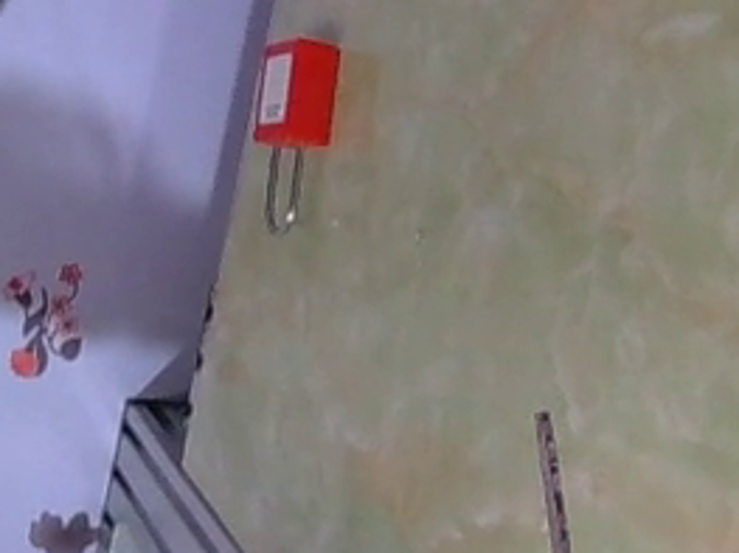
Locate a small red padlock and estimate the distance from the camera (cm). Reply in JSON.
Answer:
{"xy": [296, 99], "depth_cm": 48.8}

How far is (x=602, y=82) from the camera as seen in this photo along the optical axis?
13.03 inches

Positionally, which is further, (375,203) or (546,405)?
(375,203)

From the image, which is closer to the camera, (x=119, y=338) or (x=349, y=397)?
(x=349, y=397)

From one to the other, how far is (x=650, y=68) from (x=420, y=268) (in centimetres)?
13.5

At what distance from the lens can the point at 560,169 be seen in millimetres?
346

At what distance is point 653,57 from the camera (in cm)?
31.2

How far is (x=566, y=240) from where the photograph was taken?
1.113 ft

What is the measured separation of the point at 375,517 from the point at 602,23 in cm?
20.7

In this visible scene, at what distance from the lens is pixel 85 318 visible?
674mm

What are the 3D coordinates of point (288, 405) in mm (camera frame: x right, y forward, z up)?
(-34, 504, -57)

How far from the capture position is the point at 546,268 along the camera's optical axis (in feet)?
1.137

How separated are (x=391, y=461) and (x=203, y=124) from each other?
313mm

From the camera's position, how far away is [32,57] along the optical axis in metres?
0.621

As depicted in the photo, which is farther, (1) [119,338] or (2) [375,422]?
(1) [119,338]

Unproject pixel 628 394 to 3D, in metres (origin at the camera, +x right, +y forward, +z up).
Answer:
(0.074, 0.307, -0.034)

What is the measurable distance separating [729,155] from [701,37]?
1.46 inches

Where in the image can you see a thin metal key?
(560, 526)

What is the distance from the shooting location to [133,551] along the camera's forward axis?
661 millimetres
